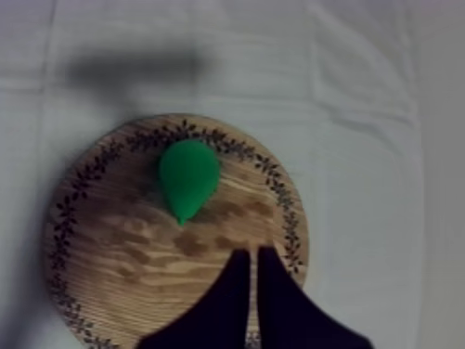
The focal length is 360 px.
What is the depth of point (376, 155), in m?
0.501
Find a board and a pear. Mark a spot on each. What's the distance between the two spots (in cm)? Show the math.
Board: at (132, 270), depth ≈ 35.5 cm
Pear: at (188, 176), depth ≈ 33.5 cm
Gap across the image ≈ 12.1 cm
Depth gap = 35.5 - 33.5 = 2.0 cm
Straight-line distance = √(gap across the image² + depth gap²) = √(12.1² + 2.0²) = 12.3 cm
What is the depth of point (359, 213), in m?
0.486
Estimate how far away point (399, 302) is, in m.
0.522
